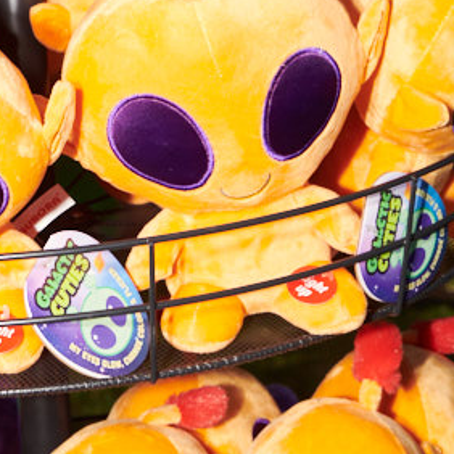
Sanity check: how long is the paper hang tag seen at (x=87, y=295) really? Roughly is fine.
Maybe 77 mm.
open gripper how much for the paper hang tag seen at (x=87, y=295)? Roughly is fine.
53 mm wide.
